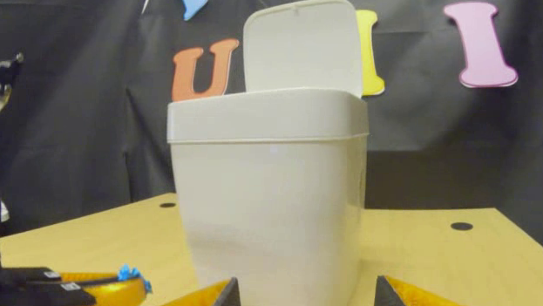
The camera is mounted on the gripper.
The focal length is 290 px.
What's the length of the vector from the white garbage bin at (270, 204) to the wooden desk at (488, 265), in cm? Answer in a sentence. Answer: Measured point to point, the white garbage bin at (270, 204) and the wooden desk at (488, 265) are 39.1 cm apart.
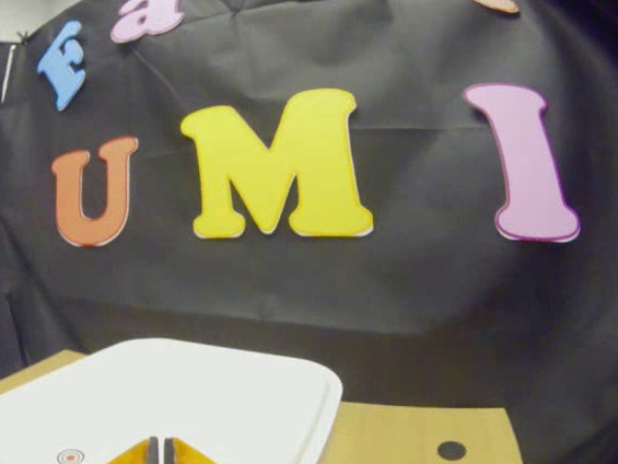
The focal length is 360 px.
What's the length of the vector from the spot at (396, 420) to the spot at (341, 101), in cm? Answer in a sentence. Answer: Measured point to point, the spot at (396, 420) and the spot at (341, 101) are 64.5 cm apart.
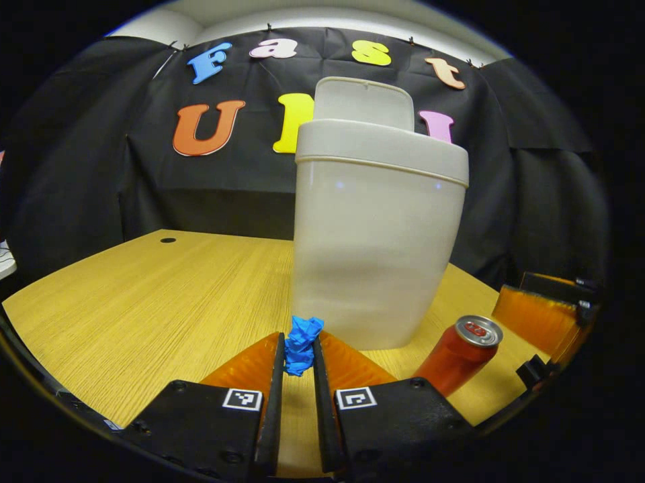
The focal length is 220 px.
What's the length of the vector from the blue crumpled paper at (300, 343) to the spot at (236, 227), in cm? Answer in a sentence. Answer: Measured point to point, the blue crumpled paper at (300, 343) and the spot at (236, 227) are 66.4 cm apart.
